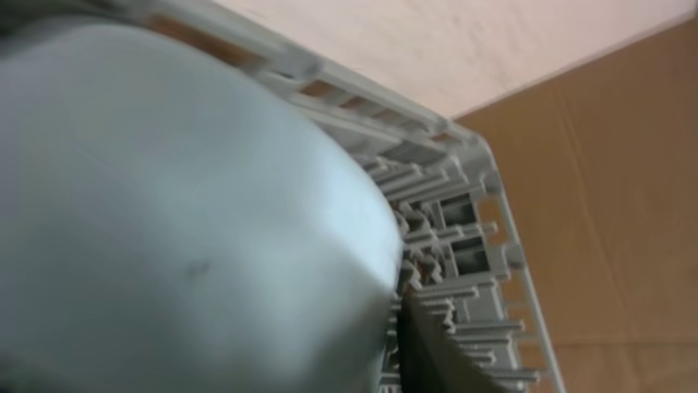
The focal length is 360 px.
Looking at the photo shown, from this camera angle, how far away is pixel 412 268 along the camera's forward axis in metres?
0.374

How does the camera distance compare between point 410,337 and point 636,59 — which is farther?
point 636,59

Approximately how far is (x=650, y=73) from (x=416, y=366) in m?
0.607

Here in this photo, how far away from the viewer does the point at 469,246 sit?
0.454m

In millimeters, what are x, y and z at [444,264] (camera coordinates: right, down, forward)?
(124, 88, 443)

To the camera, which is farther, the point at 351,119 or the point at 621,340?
the point at 621,340

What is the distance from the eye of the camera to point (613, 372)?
0.497 m

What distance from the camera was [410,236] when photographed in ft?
1.298

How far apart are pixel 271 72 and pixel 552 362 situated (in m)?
0.432

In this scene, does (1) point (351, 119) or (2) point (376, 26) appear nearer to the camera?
(1) point (351, 119)

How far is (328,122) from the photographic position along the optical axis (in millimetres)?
273

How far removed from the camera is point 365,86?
0.258 m

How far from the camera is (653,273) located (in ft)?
1.555

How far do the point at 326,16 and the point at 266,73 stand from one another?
15.8 cm

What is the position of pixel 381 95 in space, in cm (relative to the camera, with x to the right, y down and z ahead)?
(2.7, -7.6, 27.3)

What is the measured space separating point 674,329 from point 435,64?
1.523 ft

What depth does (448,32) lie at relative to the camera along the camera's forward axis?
39.0cm

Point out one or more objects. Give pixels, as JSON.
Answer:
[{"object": "blurred light blue bowl", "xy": [165, 219]}]
